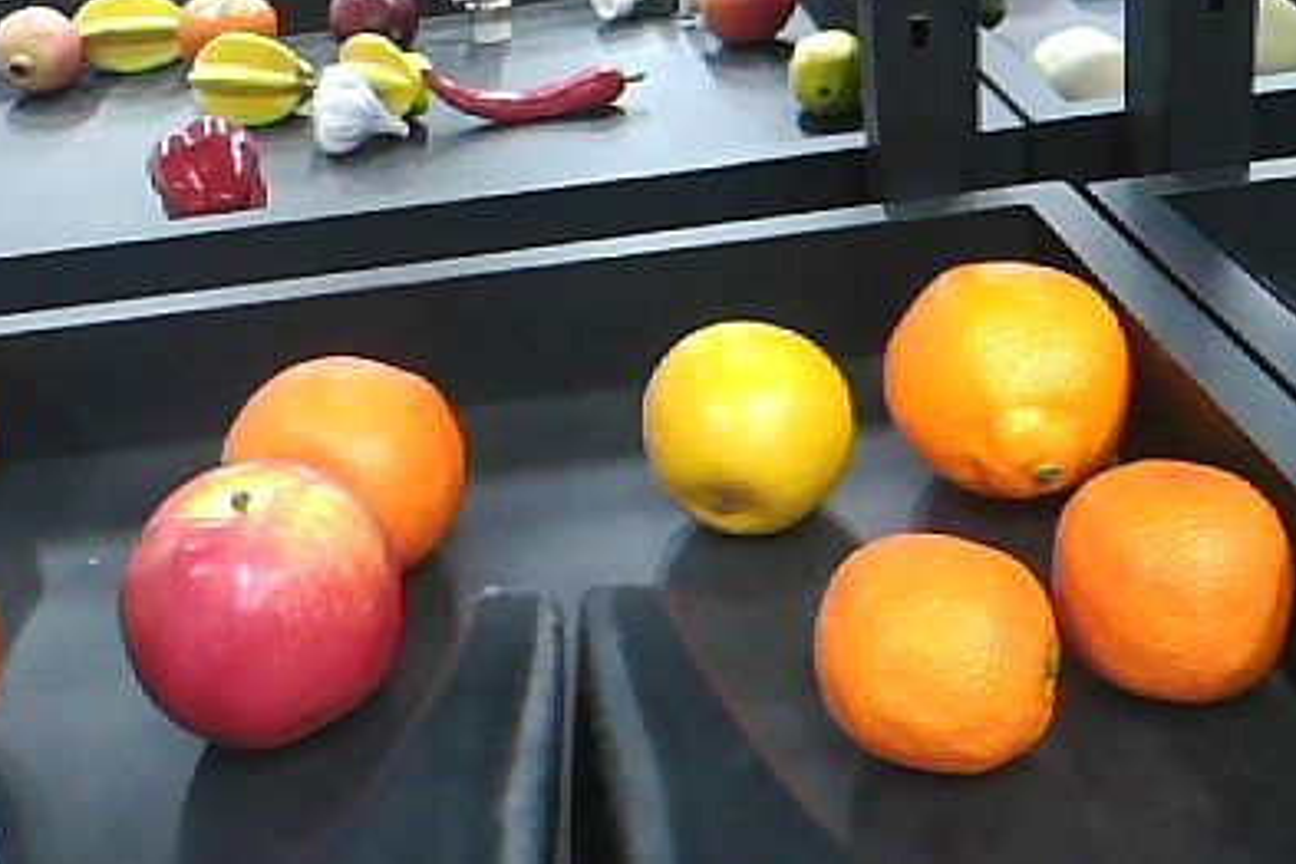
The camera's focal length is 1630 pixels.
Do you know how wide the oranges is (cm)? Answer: 7.2
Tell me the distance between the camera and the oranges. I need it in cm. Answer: 48.0
